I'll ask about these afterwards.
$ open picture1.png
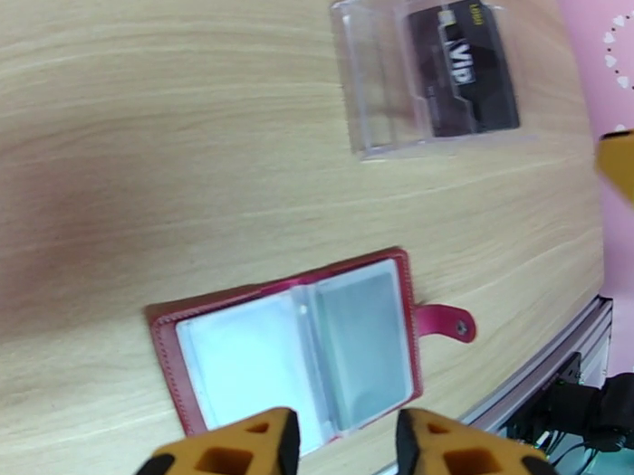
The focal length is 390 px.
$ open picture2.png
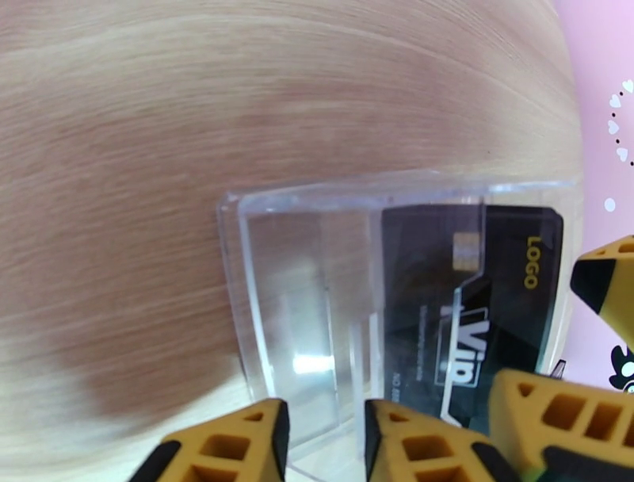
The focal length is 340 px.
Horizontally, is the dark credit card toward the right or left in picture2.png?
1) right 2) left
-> 1
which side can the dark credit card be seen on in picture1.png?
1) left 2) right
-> 2
